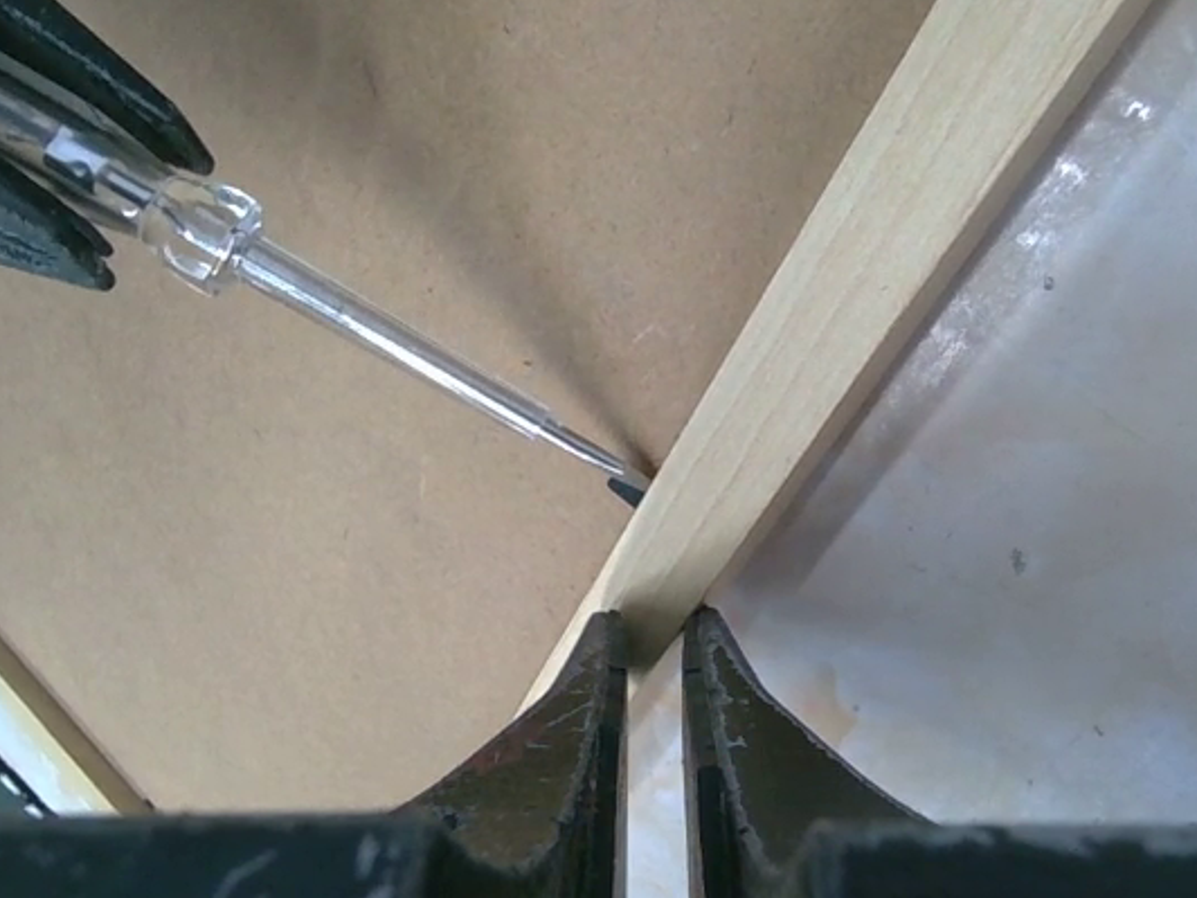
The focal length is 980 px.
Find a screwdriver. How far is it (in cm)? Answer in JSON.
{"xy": [190, 214], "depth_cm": 12.3}
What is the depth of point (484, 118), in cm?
13.7
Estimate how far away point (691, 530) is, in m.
0.133
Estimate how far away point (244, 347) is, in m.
0.187
